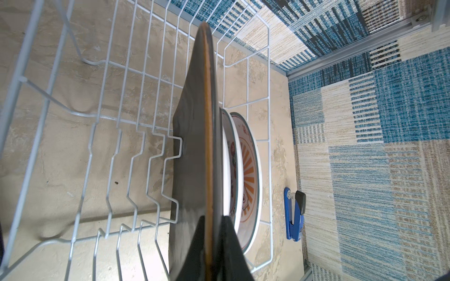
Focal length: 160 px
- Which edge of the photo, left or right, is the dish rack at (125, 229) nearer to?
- Left.
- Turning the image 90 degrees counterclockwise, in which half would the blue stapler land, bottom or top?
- Top.
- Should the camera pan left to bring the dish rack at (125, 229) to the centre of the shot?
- Yes.
